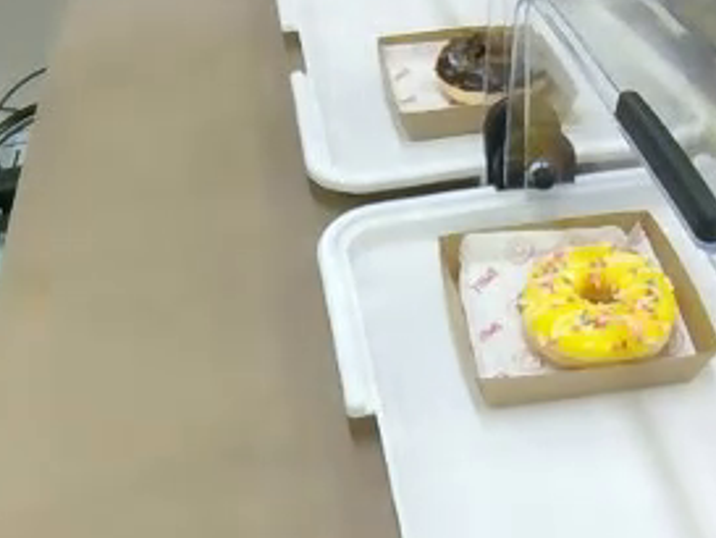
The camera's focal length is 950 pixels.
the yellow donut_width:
9.2 centimetres.
